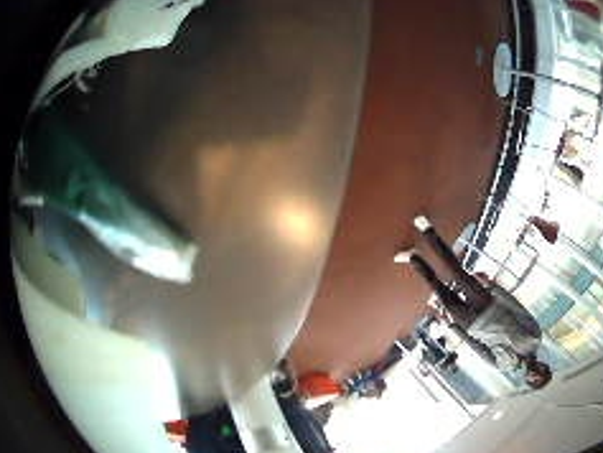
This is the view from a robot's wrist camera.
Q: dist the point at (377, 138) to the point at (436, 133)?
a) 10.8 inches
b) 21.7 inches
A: b
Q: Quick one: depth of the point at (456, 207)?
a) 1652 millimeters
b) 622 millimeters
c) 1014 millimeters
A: a
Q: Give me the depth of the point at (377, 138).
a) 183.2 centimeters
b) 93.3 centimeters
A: b
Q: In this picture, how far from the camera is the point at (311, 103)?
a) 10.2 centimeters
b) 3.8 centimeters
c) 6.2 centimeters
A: c
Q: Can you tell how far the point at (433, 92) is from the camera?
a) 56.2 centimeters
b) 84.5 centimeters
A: b
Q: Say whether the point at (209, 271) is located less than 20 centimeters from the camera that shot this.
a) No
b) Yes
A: b
